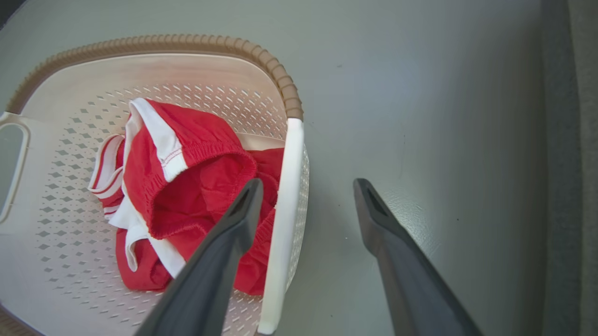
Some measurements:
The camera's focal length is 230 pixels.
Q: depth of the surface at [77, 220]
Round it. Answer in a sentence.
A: That's 24 cm.
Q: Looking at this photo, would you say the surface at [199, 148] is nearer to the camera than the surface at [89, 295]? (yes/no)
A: Yes.
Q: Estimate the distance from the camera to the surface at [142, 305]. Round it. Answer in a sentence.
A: That's 19 cm.
